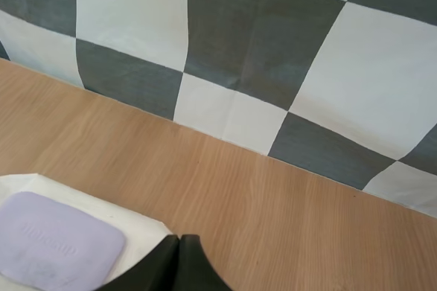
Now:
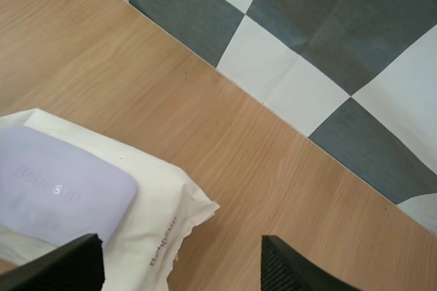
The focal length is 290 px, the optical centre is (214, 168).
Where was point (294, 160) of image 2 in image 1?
[261, 177]
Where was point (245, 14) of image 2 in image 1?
[183, 72]
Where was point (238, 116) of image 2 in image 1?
[203, 154]
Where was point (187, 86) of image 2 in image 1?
[152, 142]
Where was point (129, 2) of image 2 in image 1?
[86, 88]
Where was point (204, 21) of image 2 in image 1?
[152, 86]
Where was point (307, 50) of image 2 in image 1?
[241, 85]
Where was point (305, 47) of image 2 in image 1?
[238, 83]
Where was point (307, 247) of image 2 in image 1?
[296, 247]
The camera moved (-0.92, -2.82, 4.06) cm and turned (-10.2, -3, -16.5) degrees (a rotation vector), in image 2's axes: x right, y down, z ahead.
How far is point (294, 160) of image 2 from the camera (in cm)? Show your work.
Match in image 1: (261, 177)
Lens distortion: small
Without the rotation = (261, 177) rotated by (10.2, 3, 16.5) degrees = (280, 141)
Disparity in y = 141 - 160 = -19 px
Pixels from centre = 141 - 168 = -27 px
Depth = (focal length * move down - pixels from centre * move ahead) / disparity = (290 * (-2.82) - (-27) * 4.06) / (-19) = (-817.8 - (-109.62)) / (-19) = -708.18 / (-19) = 37.3 cm
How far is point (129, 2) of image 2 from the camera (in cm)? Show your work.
Match in image 1: (86, 88)
Lens distortion: small
Without the rotation = (86, 88) rotated by (10.2, 3, 16.5) degrees = (131, -2)
Disparity in y = -2 - 2 = -4 px, too small to triangulate
Estimated depth ~ 38.7 cm
